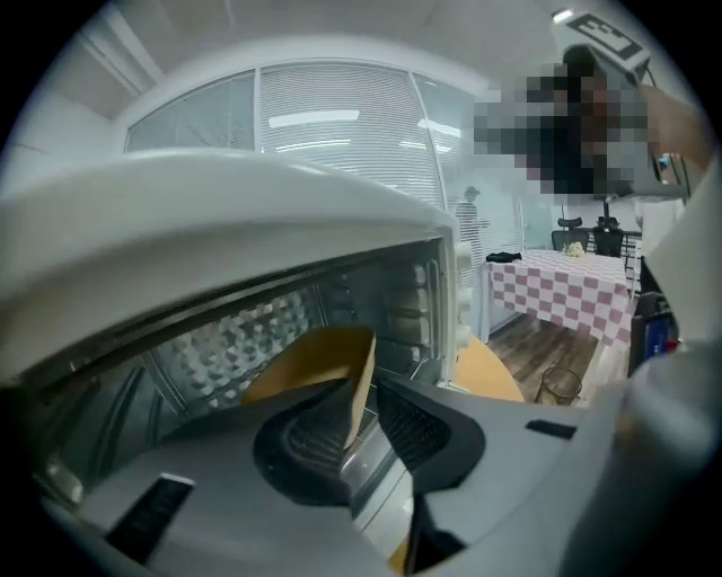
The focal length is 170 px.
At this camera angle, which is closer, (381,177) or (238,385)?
(238,385)

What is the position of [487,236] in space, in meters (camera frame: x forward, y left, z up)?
(1.179, -1.024, 0.436)

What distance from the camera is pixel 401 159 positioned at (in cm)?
86.2

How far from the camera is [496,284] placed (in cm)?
107.3

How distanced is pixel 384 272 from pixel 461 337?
14.9 cm

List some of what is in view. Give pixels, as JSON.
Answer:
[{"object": "container", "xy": [311, 361]}]

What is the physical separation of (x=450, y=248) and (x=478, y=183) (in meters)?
1.44

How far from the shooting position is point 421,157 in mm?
890

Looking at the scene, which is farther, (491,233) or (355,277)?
(491,233)

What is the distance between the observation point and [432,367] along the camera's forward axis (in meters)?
0.23

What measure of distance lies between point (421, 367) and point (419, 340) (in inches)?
2.07

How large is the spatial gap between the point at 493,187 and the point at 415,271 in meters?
1.63

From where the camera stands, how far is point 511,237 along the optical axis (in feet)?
4.23

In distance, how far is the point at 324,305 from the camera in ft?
1.12

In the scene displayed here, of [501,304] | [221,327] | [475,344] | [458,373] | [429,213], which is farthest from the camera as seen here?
[501,304]

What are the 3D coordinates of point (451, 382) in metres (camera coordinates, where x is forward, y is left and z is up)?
(0.228, -0.139, -0.147)

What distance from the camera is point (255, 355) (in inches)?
9.29

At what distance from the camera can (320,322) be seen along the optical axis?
346 mm
